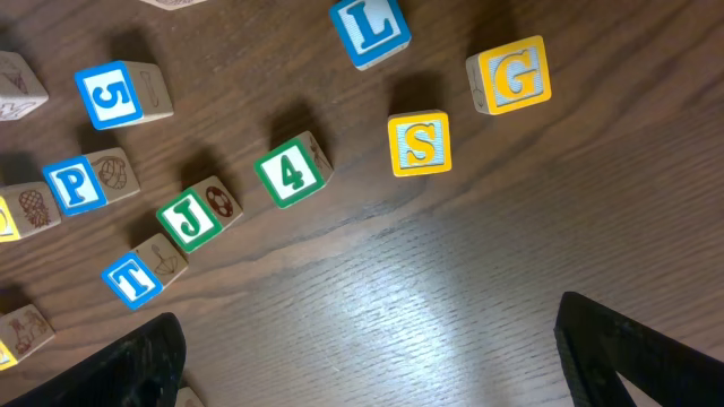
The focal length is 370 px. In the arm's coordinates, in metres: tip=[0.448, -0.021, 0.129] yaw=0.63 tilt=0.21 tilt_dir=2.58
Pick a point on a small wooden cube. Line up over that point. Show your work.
Small wooden cube: at (24, 95)
Going straight down, the gripper lands at: (376, 206)
Offset right in the image ≈ -0.203 m
Offset up in the image ≈ 0.065 m
Image right, in the arm's axes = (cos(yaw), sin(yaw)) = (cos(0.63), sin(0.63)) = (0.808, 0.589)
Image up, in the arm's axes = (-sin(yaw), cos(yaw)) = (-0.589, 0.808)
Move = offset right * image right + offset up * image up = -0.203 * (0.808, 0.589) + 0.065 * (-0.589, 0.808) = (-0.202, -0.067) m
Target = tip + move = (0.448, -0.021) + (-0.202, -0.067) = (0.246, -0.088) m
Length of the move = sqrt((-0.202)^2 + (-0.067)^2) = 0.213 m
Lined up before moving (within 0.02 m)? 0.213 >= 0.02, so no
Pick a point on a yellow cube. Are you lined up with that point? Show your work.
Yellow cube: at (509, 77)
Going straight down, the gripper lands at: (376, 206)
Offset right in the image ≈ 0.062 m
Offset up in the image ≈ 0.073 m
Image right, in the arm's axes = (cos(yaw), sin(yaw)) = (cos(0.63), sin(0.63)) = (0.808, 0.589)
Image up, in the arm's axes = (-sin(yaw), cos(yaw)) = (-0.589, 0.808)
Move = offset right * image right + offset up * image up = 0.062 * (0.808, 0.589) + 0.073 * (-0.589, 0.808) = (0.007, 0.096) m
Target = tip + move = (0.448, -0.021) + (0.007, 0.096) = (0.455, 0.075) m
Length of the move = sqrt(0.007^2 + 0.096^2) = 0.096 m
Lined up (within 0.02 m)? 0.096 >= 0.02, so no
